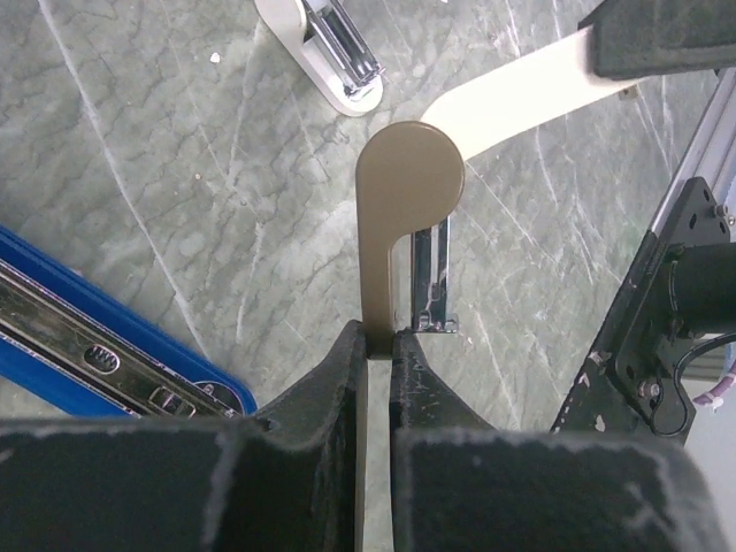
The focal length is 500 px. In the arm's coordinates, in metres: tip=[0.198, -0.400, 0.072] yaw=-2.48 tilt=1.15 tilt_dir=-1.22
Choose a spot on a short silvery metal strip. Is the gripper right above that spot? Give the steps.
Short silvery metal strip: at (430, 276)
Spot straight below the gripper: (299, 342)
Gap right in the image ≈ -0.001 m
Gap up in the image ≈ 0.016 m
Image right, in the arm's axes = (cos(yaw), sin(yaw)) = (cos(-2.48), sin(-2.48)) = (-0.789, -0.614)
Image up, in the arm's axes = (-sin(yaw), cos(yaw)) = (0.614, -0.789)
Move = gap right × image right + gap up × image up = -0.001 × (-0.789, -0.614) + 0.016 × (0.614, -0.789) = (0.011, -0.012) m
New position = tip + move = (0.198, -0.400) + (0.011, -0.012) = (0.209, -0.412) m
Length of the move = √(0.011² + (-0.012)²) = 0.016 m
Lined up (within 0.02 m)? 0.016 < 0.02, so yes
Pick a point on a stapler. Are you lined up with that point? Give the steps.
Stapler: at (35, 316)
Spot straight below the gripper: (299, 342)
Gap right in the image ≈ -0.088 m
Gap up in the image ≈ 0.003 m
Image right, in the arm's axes = (cos(yaw), sin(yaw)) = (cos(-2.48), sin(-2.48)) = (-0.789, -0.614)
Image up, in the arm's axes = (-sin(yaw), cos(yaw)) = (0.614, -0.789)
Move = gap right × image right + gap up × image up = -0.088 × (-0.789, -0.614) + 0.003 × (0.614, -0.789) = (0.071, 0.052) m
New position = tip + move = (0.198, -0.400) + (0.071, 0.052) = (0.269, -0.348) m
Length of the move = √(0.071² + 0.052²) = 0.088 m
Lined up (within 0.02 m)? 0.088 ≥ 0.02, so no
